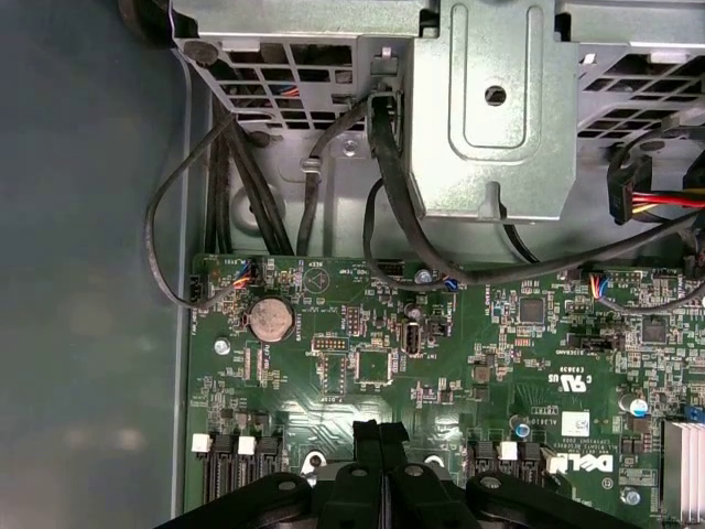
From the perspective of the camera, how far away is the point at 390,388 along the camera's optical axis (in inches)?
8.11

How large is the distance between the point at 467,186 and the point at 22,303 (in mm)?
122

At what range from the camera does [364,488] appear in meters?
0.10

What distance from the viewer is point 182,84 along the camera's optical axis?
19.6cm

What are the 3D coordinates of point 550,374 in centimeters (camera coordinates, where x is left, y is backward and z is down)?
(-9.3, -20.5, 4.9)

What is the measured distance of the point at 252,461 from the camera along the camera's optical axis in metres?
0.20

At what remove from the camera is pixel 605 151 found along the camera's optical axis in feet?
0.73

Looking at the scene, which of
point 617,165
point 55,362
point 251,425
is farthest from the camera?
point 251,425

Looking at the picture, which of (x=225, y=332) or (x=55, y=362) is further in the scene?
(x=225, y=332)

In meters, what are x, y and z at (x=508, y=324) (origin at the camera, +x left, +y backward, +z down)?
(-0.074, -0.205, 0.026)

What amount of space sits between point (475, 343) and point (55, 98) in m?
0.18

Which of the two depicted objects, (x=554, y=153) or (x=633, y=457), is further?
(x=633, y=457)

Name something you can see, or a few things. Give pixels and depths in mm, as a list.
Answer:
- drive cage [486,122]: 125 mm

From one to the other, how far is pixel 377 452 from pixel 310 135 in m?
0.15

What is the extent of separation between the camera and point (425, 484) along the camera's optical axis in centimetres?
10.5

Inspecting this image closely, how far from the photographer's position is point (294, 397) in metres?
0.21

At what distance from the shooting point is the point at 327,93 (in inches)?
6.71
